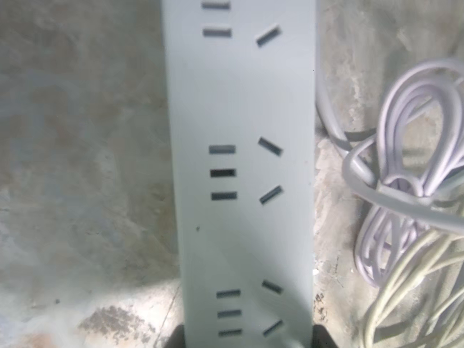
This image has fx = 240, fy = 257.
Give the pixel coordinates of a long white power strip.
(242, 107)
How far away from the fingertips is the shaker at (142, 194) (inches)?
Shaker not visible
